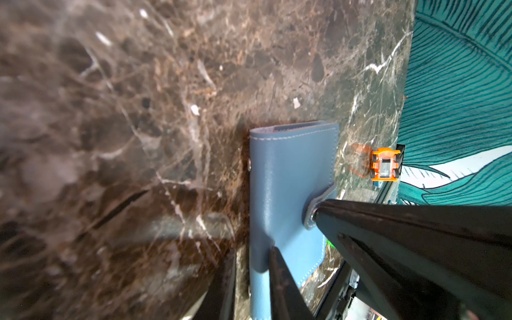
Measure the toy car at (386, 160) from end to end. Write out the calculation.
Physical size ≈ 4.4 cm
Edges: (385, 181), (388, 147)
Size in the image = √((388 - 385)² + (181 - 147)²) = 34 px
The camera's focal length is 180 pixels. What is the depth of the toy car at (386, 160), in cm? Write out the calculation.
Distance = focal length × physical size / size in the image = 180 × 4.4 / 34 = 23.3 cm
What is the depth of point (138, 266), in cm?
6.6
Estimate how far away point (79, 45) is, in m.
0.04
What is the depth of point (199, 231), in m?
0.08
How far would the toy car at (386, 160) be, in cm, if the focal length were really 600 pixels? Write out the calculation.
Distance = focal length × physical size / size in the image = 600 × 4.4 / 34 = 77.6 cm
